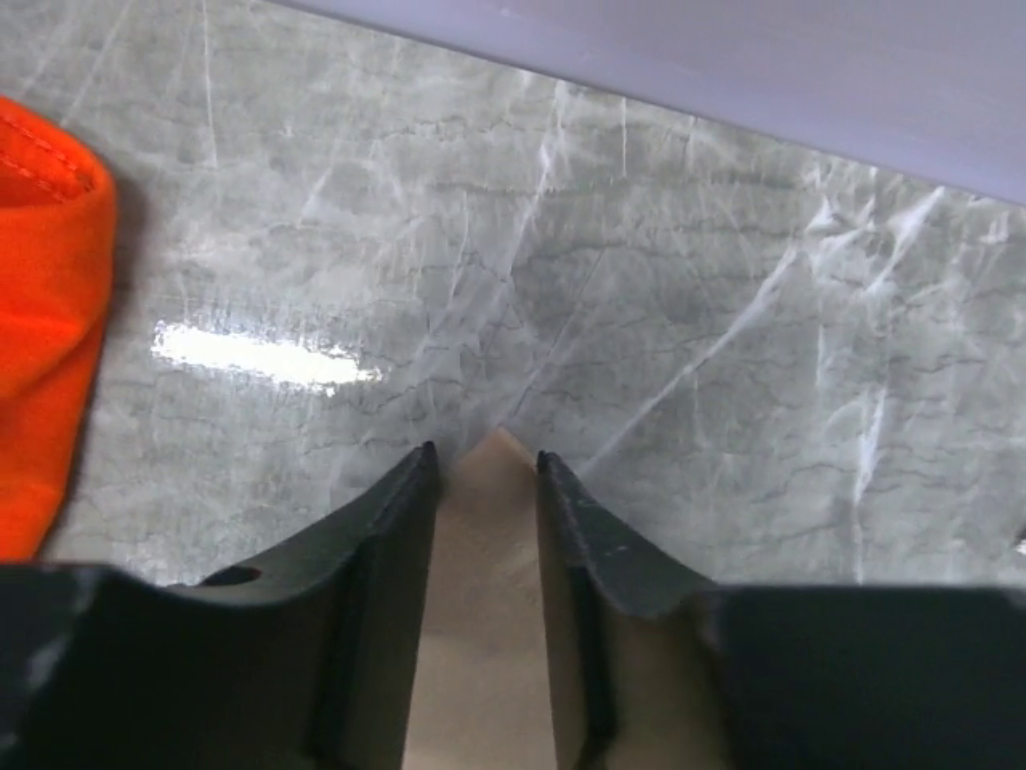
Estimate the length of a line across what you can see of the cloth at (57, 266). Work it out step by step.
True span ≈ 8.2 cm
Opposite edges: (57, 129), (57, 510)
Span in pixels = 510 - 129 = 381 px
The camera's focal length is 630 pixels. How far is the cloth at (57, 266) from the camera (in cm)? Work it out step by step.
Distance = focal length · true span / span in pixels = 630 · 8.2 / 381 = 13.6 cm
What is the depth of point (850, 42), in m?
0.16
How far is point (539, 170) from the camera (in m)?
0.15
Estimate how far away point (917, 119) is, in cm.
16.4
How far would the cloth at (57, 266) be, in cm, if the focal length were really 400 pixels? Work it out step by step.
Distance = focal length · true span / span in pixels = 400 · 8.2 / 381 = 8.6 cm
